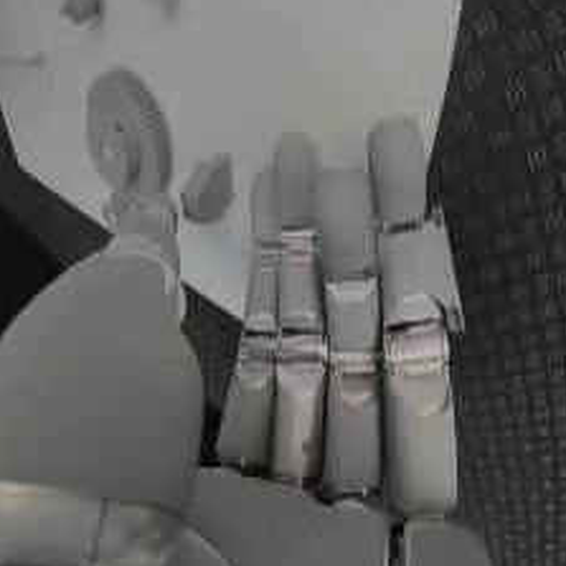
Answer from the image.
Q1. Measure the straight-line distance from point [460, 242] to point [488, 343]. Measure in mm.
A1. approx. 37mm

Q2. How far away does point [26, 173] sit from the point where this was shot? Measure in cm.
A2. approx. 30.4cm

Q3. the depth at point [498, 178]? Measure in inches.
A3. approx. 3.8in

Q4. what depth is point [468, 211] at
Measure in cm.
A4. approx. 10.7cm

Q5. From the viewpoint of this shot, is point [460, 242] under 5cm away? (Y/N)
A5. N

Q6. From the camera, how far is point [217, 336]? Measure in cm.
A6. approx. 22.4cm

